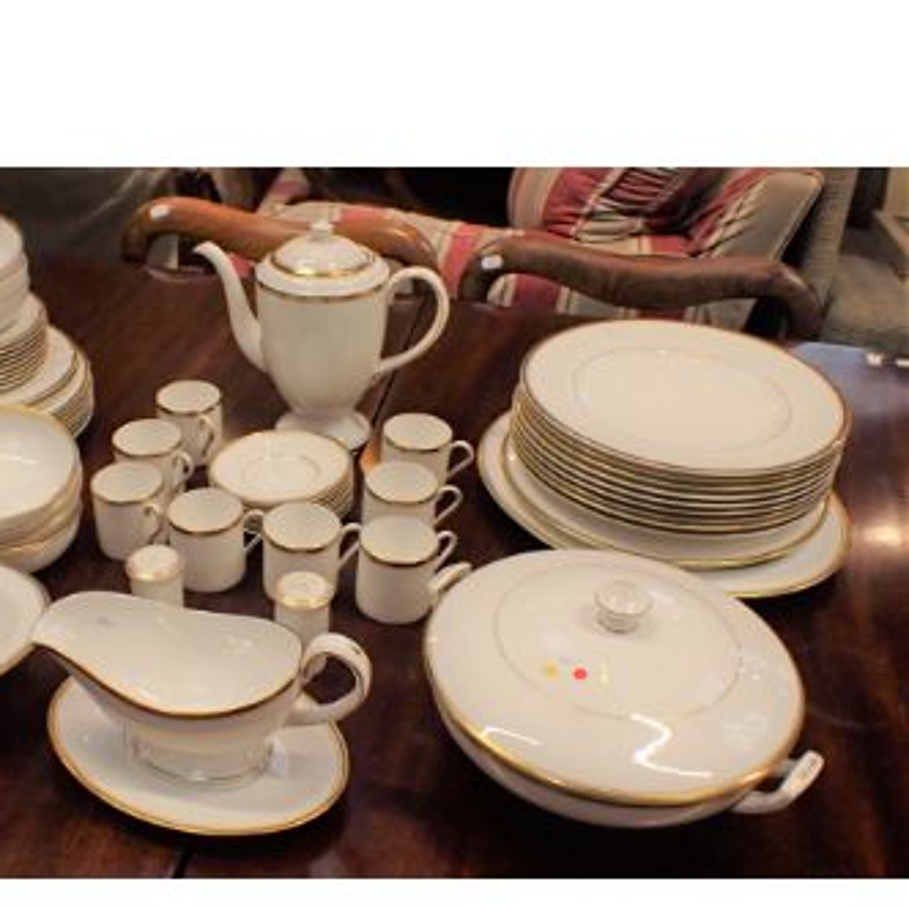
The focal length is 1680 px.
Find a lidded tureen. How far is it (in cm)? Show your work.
Position in the image: (617, 688)
Edge pixels: (425, 631), (820, 759)
Apparent size = sqrt((820 - 425)**2 + (759 - 631)**2) = 415 px
Physical size ~ 25.1 cm
Distance = focal length * physical size / apparent size = 1680 * 25.1 / 415 = 101.6 cm
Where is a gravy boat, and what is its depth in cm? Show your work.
Position in the image: (195, 680)
Edge pixels: (34, 639), (354, 710)
Apparent size = sqrt((354 - 34)**2 + (710 - 639)**2) = 328 px
Physical size ~ 20.7 cm
Distance = focal length * physical size / apparent size = 1680 * 20.7 / 328 = 106.0 cm
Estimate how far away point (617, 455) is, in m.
1.20
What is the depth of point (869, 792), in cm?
105.0
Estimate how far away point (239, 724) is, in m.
1.00
